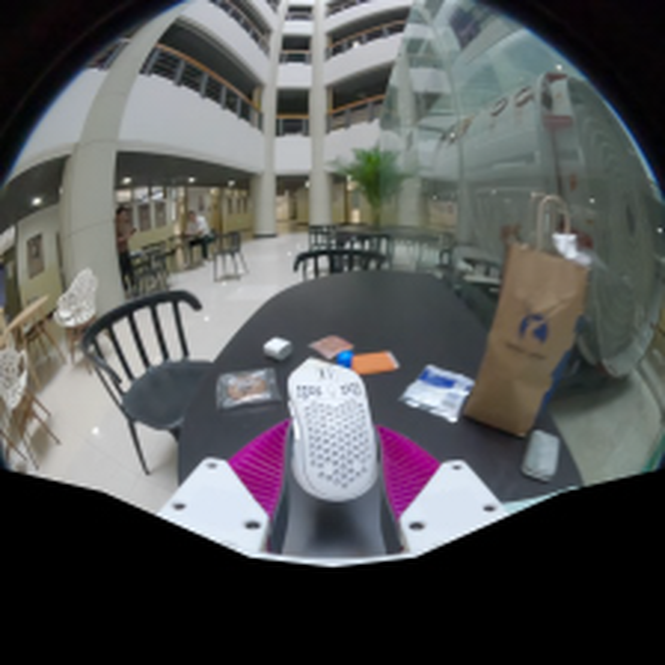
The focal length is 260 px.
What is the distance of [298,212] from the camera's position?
8.149 metres

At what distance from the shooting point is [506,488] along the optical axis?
242mm

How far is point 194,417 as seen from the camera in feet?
1.246

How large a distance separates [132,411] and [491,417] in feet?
3.614

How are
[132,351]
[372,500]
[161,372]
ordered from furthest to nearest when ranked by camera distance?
[132,351]
[161,372]
[372,500]

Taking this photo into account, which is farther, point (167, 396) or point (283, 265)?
point (283, 265)

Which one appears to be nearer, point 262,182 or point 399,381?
point 399,381

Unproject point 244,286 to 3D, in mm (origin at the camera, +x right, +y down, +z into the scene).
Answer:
(-1361, -696, 3825)

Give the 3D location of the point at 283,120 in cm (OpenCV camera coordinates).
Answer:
(-160.4, -684.4, 616.7)

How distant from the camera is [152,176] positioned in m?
3.650

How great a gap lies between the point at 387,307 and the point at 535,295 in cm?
59.4

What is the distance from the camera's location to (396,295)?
0.955 m

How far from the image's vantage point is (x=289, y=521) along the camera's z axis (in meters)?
0.235

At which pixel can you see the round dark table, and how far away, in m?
(387, 322), 0.730 m

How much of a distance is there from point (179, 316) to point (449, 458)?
112.0cm

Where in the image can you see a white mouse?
(331, 440)

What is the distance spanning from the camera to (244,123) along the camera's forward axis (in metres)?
4.747

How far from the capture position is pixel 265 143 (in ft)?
19.912

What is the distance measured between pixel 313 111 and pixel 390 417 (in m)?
8.481
